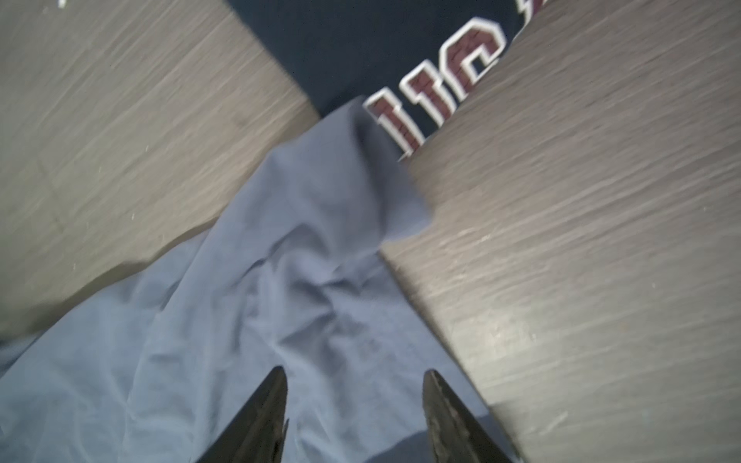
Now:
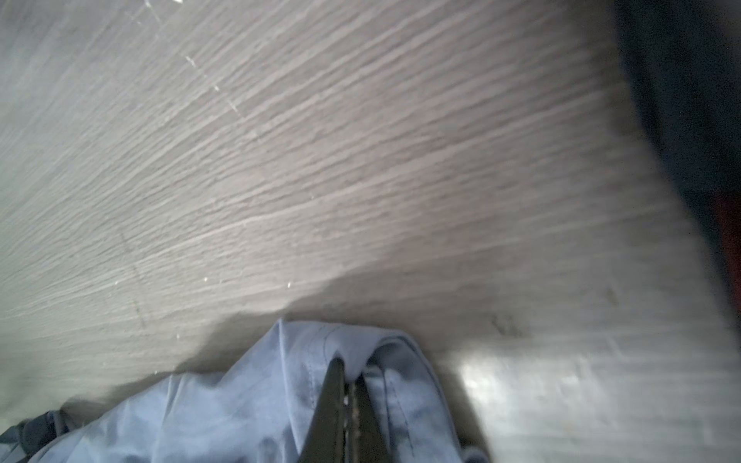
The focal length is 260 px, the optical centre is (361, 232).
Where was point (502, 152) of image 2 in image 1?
[217, 41]
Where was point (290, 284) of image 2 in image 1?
[151, 148]
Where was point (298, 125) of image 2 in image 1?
[139, 57]
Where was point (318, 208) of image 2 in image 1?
[156, 97]
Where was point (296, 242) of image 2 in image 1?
[150, 121]
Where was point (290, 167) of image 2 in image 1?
[139, 80]
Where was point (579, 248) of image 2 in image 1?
[251, 71]
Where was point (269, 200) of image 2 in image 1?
[132, 103]
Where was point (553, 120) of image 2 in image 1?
[228, 23]
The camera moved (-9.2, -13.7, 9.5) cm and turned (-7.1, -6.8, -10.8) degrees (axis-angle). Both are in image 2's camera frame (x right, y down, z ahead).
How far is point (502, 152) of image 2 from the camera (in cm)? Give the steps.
Same point in image 1: (217, 41)
Lens distortion: small, but non-square pixels can throw off triangulation
Estimated depth ≈ 7.5 cm
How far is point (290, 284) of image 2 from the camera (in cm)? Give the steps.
Same point in image 1: (151, 148)
Lens distortion: small
Corrected for the turn = (151, 148) rotated by (7.1, 6.8, 10.8) degrees = (209, 85)
Parallax in y = 85 - 284 = -199 px
Pixels from centre = 85 - 232 = -147 px
Depth = (focal length × move down - pixels from centre × move ahead) / parallax = (260 × (-13.7) - (-147) × 9.5) / (-199) = (-3562 - (-1396.5)) / (-199) = -2165.5 / (-199) = 10.9 cm
